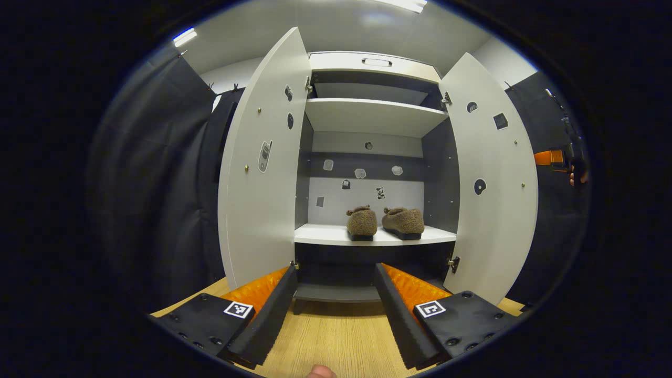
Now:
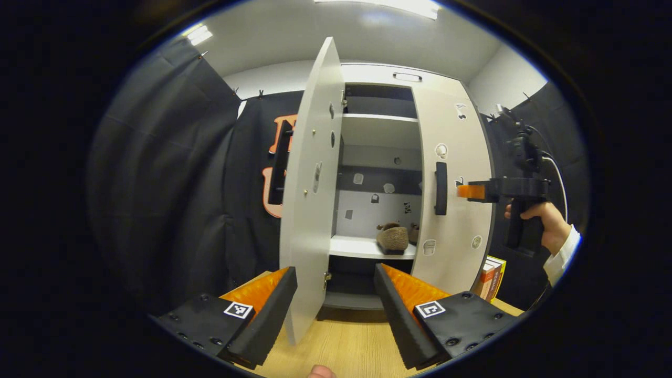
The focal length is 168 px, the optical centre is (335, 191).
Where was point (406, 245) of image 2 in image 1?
[374, 230]
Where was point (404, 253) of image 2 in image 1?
[373, 239]
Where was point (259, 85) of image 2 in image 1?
[235, 79]
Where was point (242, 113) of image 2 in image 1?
[217, 107]
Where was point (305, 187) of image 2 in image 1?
[246, 163]
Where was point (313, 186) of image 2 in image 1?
[260, 163]
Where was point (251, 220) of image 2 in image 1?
hidden
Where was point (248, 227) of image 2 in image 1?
hidden
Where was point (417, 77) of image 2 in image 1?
[387, 62]
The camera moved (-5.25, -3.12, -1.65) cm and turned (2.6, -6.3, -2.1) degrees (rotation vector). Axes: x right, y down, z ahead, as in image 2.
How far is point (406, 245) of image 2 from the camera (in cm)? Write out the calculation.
Same point in image 1: (374, 230)
Lens distortion: too large to triangulate
Depth ~ 42.3 cm
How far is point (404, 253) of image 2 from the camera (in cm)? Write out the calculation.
Same point in image 1: (373, 239)
Lens distortion: too large to triangulate
Depth ~ 44.6 cm
